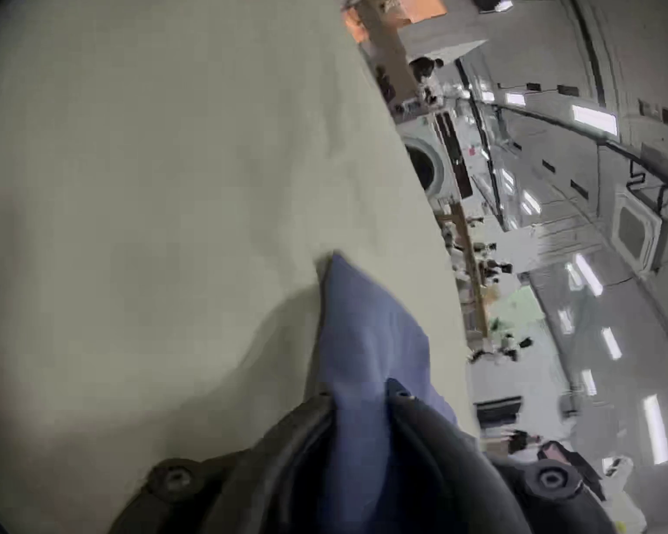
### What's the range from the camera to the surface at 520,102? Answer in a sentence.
The camera is 13.9 feet from the surface at 520,102.

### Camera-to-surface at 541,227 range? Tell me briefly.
Around 17.3 feet.

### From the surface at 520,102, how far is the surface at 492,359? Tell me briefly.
Looks like 20.7 feet.

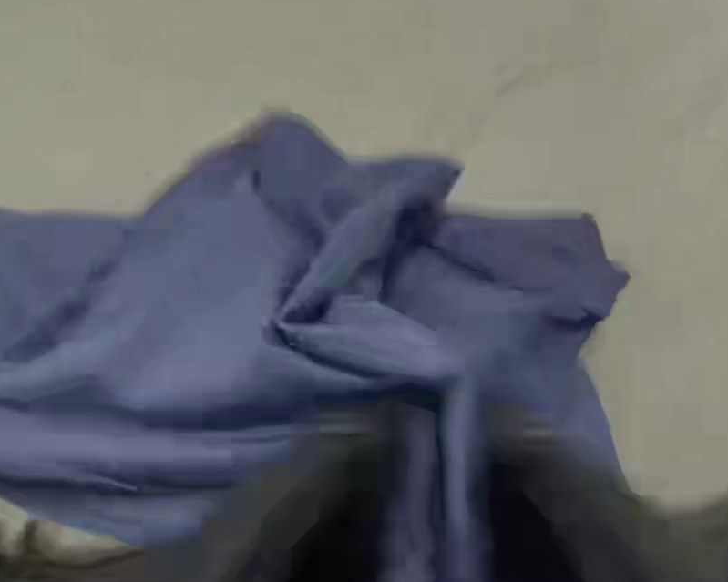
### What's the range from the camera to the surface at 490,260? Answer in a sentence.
The camera is 0.5 feet from the surface at 490,260.

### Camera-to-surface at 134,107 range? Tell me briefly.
Around 1.0 feet.

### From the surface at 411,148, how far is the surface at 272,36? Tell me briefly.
Looks like 0.5 feet.

